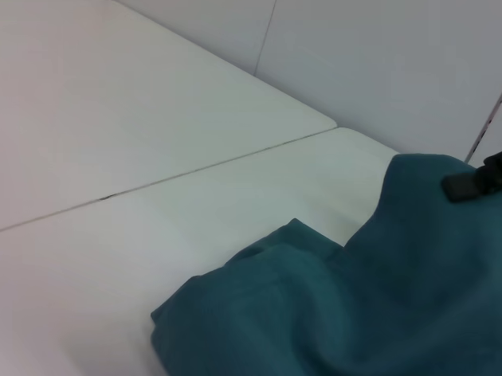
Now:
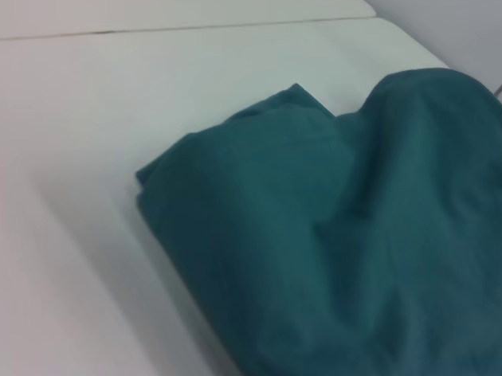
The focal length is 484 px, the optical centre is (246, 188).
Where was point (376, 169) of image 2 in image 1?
[356, 276]
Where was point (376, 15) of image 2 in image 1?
[337, 126]
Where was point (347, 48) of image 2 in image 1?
[316, 161]
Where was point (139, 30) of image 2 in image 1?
[136, 187]
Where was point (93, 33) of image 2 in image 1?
[98, 198]
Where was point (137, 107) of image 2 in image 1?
[144, 257]
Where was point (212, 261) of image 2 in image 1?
out of view
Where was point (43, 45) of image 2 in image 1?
[59, 218]
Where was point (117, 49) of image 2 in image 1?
[120, 208]
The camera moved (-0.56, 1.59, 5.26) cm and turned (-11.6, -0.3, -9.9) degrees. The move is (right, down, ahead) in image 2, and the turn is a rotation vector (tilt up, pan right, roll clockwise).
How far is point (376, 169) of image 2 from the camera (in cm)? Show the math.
Same point in image 1: (356, 276)
Lens distortion: small
Corrected for the turn = (356, 276) rotated by (11.6, 0.3, 9.9) degrees = (348, 195)
Parallax in x = 348 - 376 = -28 px
Pixels from centre = 348 - 246 = 102 px
Depth = (focal length · move right - pixels from centre · move ahead) / parallax = (484 · (-0.56) - 102 · 5.26) / (-28) = (-271.04 - 536.52) / (-28) = -807.56 / (-28) = 28.8 cm
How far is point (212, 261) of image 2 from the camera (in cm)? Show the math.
Same point in image 1: out of view, so can't triangulate
Estimated depth ≈ 21.5 cm
